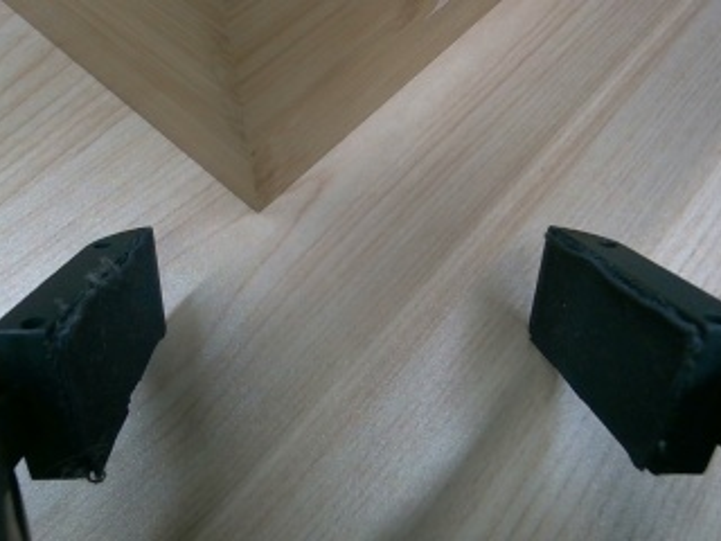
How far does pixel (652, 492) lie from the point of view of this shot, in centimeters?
Roughly 9.3 cm from the viewpoint.
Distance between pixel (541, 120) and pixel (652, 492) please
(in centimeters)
Just about 8.7 cm.
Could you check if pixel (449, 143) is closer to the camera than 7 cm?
No
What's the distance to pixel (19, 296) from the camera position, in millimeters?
It's about 96 mm away.
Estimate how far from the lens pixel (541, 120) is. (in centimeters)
Roughly 12.9 cm.
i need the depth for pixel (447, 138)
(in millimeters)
About 124 mm from the camera.
